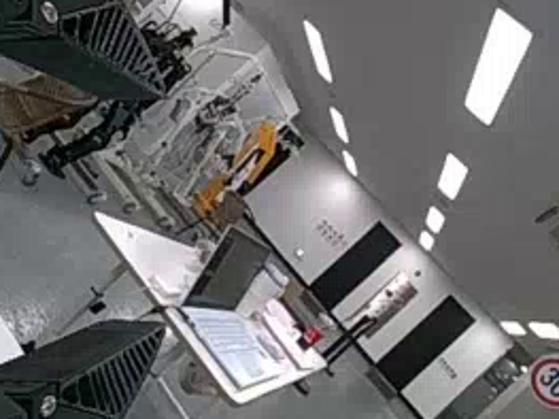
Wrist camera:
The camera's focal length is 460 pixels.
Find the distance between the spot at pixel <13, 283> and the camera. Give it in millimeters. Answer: approx. 2128 millimeters
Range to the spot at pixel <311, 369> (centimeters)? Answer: approx. 177.6 centimeters
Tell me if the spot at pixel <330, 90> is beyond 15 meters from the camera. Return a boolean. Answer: false
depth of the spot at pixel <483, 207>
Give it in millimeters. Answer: approx. 4978 millimeters
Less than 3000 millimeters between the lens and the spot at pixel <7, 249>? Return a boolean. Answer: true
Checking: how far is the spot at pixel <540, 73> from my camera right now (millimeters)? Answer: approx. 2663 millimeters
